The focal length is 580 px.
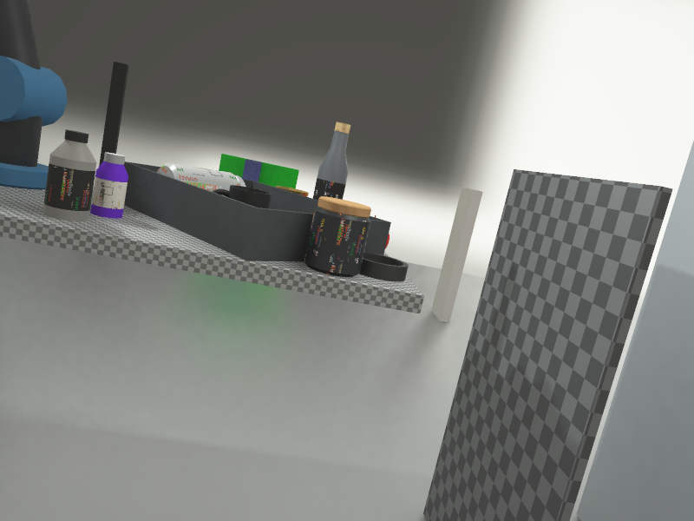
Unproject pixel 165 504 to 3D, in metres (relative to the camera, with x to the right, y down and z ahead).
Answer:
(-0.421, 0.566, 1.354)

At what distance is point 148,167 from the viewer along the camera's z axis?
43.13 inches

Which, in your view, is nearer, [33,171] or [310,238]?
[310,238]

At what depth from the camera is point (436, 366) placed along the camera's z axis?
2.771m

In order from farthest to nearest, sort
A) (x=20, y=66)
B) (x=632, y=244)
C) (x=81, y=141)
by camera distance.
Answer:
(x=20, y=66) → (x=632, y=244) → (x=81, y=141)

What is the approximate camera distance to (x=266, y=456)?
1.657 m

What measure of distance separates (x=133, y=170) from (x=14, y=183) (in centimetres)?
19.0

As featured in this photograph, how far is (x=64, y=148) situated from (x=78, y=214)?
3.64 inches

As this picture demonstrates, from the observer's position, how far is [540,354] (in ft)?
3.595

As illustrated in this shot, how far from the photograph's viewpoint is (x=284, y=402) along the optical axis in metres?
2.024

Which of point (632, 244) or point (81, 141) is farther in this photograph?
point (632, 244)

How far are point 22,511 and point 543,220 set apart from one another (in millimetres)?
1244

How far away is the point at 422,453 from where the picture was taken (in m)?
1.875

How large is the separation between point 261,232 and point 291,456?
105.6cm

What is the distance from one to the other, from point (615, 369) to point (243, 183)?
0.719 m

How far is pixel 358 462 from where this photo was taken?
68.26 inches

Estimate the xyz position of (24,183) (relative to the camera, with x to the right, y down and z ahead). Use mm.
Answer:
(-548, -130, 993)

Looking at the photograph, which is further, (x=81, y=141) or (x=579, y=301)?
(x=579, y=301)

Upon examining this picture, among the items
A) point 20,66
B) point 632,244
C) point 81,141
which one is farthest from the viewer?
point 20,66

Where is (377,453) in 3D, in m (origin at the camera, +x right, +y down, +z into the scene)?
(0.095, 0.598, 1.811)

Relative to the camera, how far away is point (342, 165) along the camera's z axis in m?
1.162

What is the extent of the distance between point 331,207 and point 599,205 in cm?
48.0

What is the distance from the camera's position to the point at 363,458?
5.776 feet
